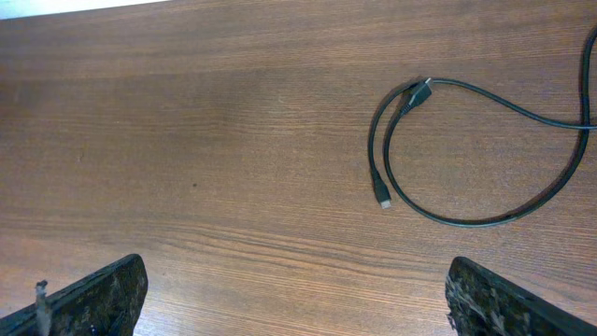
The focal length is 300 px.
> What's the z-distance of the spot at <330, 261> from the camera (m)?
0.364 m
> What's the z-distance of the spot at <387, 133> from the camera (m)?
0.386 m
> What's the z-distance of the spot at <37, 164> from the camera (m)?
0.509 m
> What's the z-distance of the spot at <434, 183> from the camera (m)?
0.359 m
> What's the z-distance of the spot at <370, 151> from the camera (m)?
0.384 m
